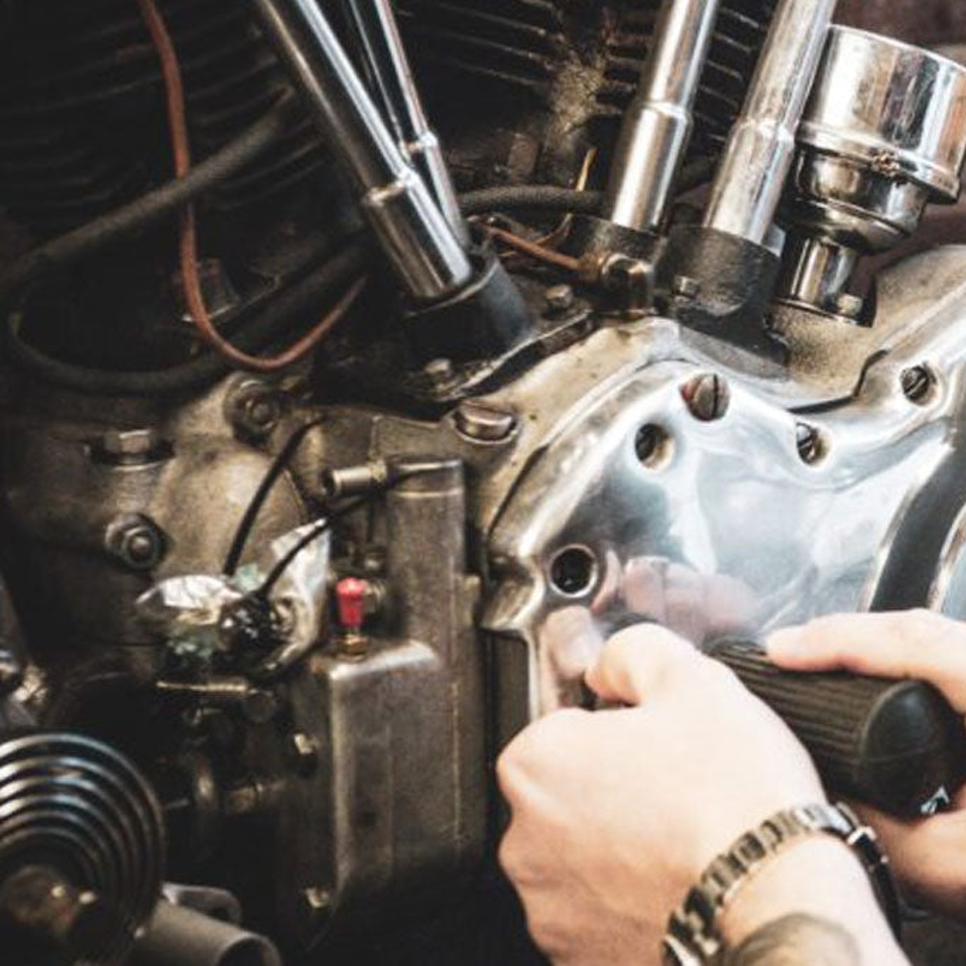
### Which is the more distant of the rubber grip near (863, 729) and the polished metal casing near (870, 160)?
the polished metal casing

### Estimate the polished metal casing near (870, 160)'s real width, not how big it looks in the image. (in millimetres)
about 63 millimetres

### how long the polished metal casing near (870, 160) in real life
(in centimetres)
about 10.5 centimetres

